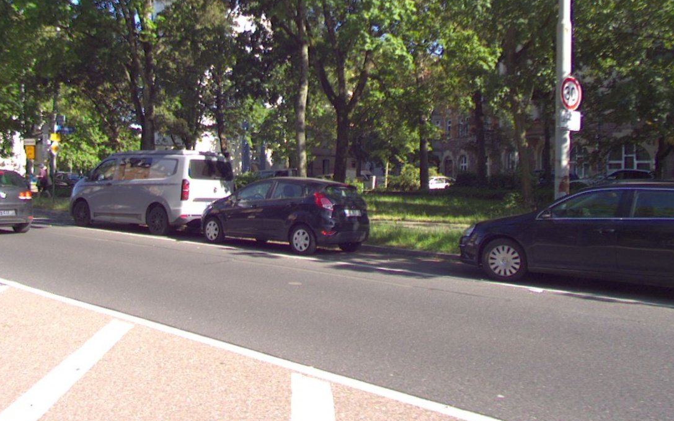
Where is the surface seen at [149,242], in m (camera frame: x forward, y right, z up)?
(11.86, -3.68, -0.62)

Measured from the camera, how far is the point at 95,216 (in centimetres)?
1576

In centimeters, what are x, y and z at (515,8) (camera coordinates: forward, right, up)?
(1427, 404, 449)

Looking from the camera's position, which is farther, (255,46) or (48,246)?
(255,46)

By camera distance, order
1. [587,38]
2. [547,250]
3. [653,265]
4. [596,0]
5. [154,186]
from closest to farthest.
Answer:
[653,265] < [547,250] < [154,186] < [596,0] < [587,38]

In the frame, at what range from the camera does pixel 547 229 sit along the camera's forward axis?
8.91m

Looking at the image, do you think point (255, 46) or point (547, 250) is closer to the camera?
point (547, 250)

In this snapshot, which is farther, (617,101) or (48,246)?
(617,101)

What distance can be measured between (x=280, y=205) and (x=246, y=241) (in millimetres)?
1452

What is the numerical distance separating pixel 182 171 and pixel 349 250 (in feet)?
15.4

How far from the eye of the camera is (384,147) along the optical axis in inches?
2076

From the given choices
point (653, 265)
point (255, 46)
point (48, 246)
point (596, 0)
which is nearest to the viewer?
point (653, 265)

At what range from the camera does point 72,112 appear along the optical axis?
46.8 m

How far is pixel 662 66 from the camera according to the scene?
1592 cm

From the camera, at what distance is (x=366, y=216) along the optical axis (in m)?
12.3

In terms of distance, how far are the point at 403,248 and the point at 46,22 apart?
565 inches

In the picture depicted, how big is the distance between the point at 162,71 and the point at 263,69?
14.5 feet

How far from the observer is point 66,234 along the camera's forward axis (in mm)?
13228

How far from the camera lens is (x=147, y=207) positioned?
1461 centimetres

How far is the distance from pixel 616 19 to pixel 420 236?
26.8ft

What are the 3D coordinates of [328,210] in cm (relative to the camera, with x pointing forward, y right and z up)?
(1146, -19, 1)

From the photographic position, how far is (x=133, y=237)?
43.1 feet

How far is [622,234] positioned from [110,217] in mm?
11710
